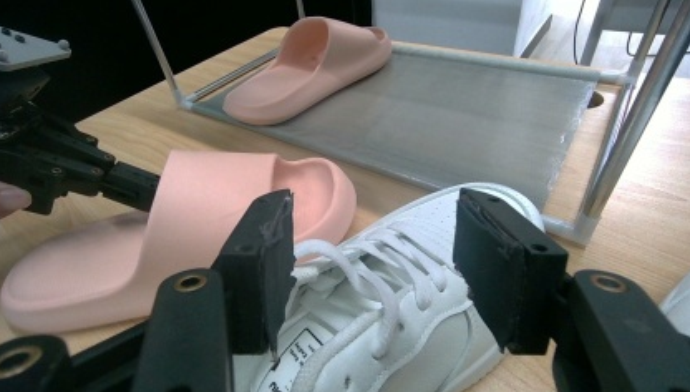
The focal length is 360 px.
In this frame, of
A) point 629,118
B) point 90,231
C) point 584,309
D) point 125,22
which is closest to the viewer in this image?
point 584,309

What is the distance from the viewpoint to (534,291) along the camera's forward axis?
2.83 inches

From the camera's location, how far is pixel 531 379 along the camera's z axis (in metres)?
0.19

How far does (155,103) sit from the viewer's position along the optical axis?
502 mm

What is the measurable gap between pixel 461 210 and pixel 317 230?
0.557 feet

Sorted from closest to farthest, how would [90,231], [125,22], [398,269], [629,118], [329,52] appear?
[398,269]
[629,118]
[90,231]
[329,52]
[125,22]

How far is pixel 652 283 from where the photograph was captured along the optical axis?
225 millimetres

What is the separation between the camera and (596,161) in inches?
12.29

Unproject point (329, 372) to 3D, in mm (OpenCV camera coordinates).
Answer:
(-5, 52, 106)

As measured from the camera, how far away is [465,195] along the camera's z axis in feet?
0.32

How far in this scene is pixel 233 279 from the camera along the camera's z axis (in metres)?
0.07

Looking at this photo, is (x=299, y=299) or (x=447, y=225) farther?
(x=447, y=225)

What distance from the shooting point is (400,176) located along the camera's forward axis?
1.049 ft

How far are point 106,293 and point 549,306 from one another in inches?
10.48

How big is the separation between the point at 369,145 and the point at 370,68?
0.506 feet

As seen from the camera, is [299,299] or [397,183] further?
[397,183]

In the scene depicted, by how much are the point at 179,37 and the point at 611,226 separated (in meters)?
1.23

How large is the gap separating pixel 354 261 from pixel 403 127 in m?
0.24

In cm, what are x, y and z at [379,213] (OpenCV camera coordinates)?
(2.8, 1.4, 29.7)

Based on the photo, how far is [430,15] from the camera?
172.6 centimetres

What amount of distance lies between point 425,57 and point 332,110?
17.3 centimetres

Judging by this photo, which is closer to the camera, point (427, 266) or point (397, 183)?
point (427, 266)

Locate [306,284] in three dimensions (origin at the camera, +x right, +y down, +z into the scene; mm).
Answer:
(-19, 42, 172)
